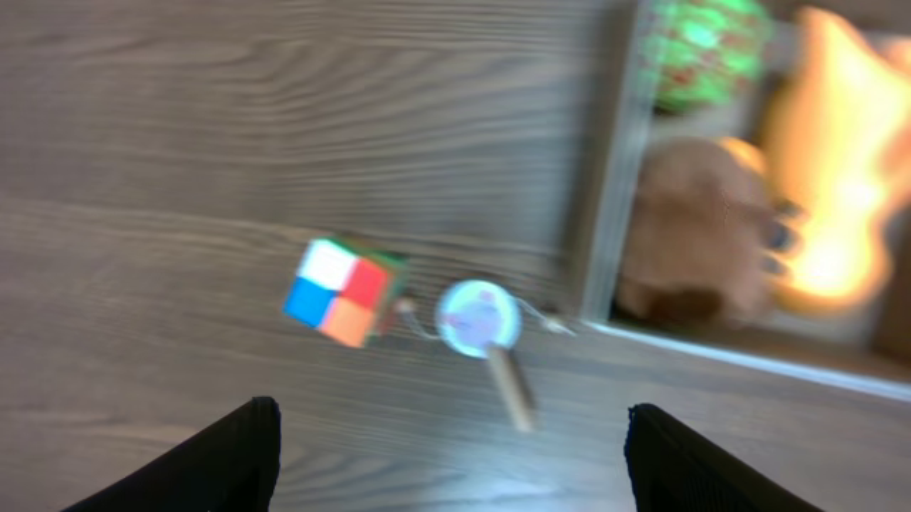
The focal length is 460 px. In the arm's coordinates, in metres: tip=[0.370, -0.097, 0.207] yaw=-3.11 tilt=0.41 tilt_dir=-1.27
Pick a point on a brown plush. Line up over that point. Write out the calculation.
Brown plush: pixel (693, 283)
Spot straight below the gripper: (491, 289)
Gap right in the picture ≈ 0.087 m
Gap up in the picture ≈ 0.018 m
Picture right, in the arm's axes = (cos(yaw), sin(yaw)) = (cos(-3.11), sin(-3.11)) = (-1.000, -0.032)
Picture up, in the arm's axes = (-sin(yaw), cos(yaw)) = (0.032, -1.000)
Move = gap right · picture right + gap up · picture up = 0.087 · (-1.000, -0.032) + 0.018 · (0.032, -1.000) = (-0.086, -0.021) m
Target = tip + move = (0.370, -0.097) + (-0.086, -0.021) = (0.284, -0.118) m
Length of the move = √((-0.086)² + (-0.021)²) = 0.089 m
Lined up already (within 0.02 m)? 0.089 ≥ 0.02, so no
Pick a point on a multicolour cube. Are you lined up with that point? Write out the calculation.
Multicolour cube: pixel (349, 282)
Spot straight below the gripper: (491, 289)
Gap right in the picture ≈ -0.081 m
Gap up in the picture ≈ 0.008 m
Picture right, in the arm's axes = (cos(yaw), sin(yaw)) = (cos(-3.11), sin(-3.11)) = (-1.000, -0.032)
Picture up, in the arm's axes = (-sin(yaw), cos(yaw)) = (0.032, -1.000)
Move = gap right · picture right + gap up · picture up = -0.081 · (-1.000, -0.032) + 0.008 · (0.032, -1.000) = (0.081, -0.005) m
Target = tip + move = (0.370, -0.097) + (0.081, -0.005) = (0.451, -0.102) m
Length of the move = √(0.081² + (-0.005)²) = 0.081 m
Lined up (within 0.02 m)? 0.081 ≥ 0.02, so no
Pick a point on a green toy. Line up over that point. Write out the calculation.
Green toy: pixel (709, 34)
Spot straight below the gripper: (491, 289)
Gap right in the picture ≈ 0.104 m
Gap up in the picture ≈ 0.134 m
Picture right, in the arm's axes = (cos(yaw), sin(yaw)) = (cos(-3.11), sin(-3.11)) = (-1.000, -0.032)
Picture up, in the arm's axes = (-sin(yaw), cos(yaw)) = (0.032, -1.000)
Move = gap right · picture right + gap up · picture up = 0.104 · (-1.000, -0.032) + 0.134 · (0.032, -1.000) = (-0.100, -0.137) m
Target = tip + move = (0.370, -0.097) + (-0.100, -0.137) = (0.270, -0.234) m
Length of the move = √((-0.100)² + (-0.137)²) = 0.170 m
Lined up already (within 0.02 m)? 0.170 ≥ 0.02, so no
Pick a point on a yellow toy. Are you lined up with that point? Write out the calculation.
Yellow toy: pixel (836, 128)
Spot straight below the gripper: (491, 289)
Gap right in the picture ≈ 0.168 m
Gap up in the picture ≈ 0.090 m
Picture right, in the arm's axes = (cos(yaw), sin(yaw)) = (cos(-3.11), sin(-3.11)) = (-1.000, -0.032)
Picture up, in the arm's axes = (-sin(yaw), cos(yaw)) = (0.032, -1.000)
Move = gap right · picture right + gap up · picture up = 0.168 · (-1.000, -0.032) + 0.090 · (0.032, -1.000) = (-0.165, -0.095) m
Target = tip + move = (0.370, -0.097) + (-0.165, -0.095) = (0.205, -0.192) m
Length of the move = √((-0.165)² + (-0.095)²) = 0.190 m
Lined up (within 0.02 m)? 0.190 ≥ 0.02, so no
